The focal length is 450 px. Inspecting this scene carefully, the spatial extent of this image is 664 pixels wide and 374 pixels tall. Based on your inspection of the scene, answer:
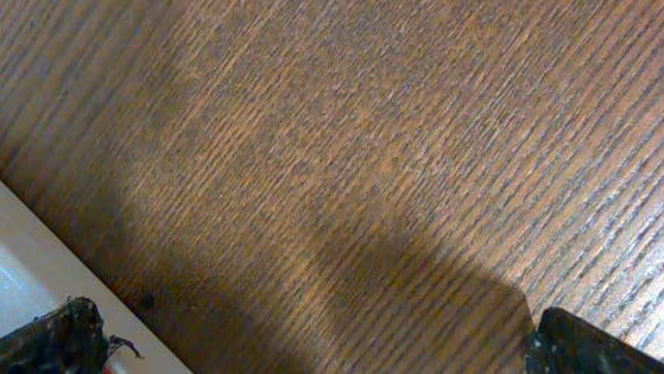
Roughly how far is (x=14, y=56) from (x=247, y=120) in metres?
0.07

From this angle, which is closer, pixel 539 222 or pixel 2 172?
pixel 539 222

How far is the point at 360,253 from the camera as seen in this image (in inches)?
4.31

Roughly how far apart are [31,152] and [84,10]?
0.04m

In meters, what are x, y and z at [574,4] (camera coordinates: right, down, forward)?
(0.055, -0.041, 0.101)

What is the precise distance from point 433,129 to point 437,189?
0.046ft

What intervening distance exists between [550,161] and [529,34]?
2.9 centimetres

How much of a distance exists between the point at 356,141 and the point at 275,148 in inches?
0.80

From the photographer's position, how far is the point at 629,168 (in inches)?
3.93

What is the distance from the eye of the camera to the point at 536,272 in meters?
0.10

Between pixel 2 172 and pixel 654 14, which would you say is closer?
pixel 654 14

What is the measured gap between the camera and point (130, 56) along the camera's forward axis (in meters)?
0.12

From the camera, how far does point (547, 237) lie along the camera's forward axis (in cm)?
10.3

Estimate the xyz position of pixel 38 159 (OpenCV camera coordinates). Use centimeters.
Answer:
(-8.1, -0.8, 12.3)

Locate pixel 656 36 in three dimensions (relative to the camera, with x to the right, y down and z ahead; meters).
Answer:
(0.072, -0.033, 0.099)

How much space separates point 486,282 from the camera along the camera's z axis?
10.5 centimetres

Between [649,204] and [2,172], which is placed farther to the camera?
[2,172]

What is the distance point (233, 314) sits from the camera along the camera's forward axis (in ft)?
0.38

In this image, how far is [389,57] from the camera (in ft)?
0.35

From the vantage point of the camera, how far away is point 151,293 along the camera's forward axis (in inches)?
4.63

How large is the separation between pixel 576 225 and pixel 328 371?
2.62 inches
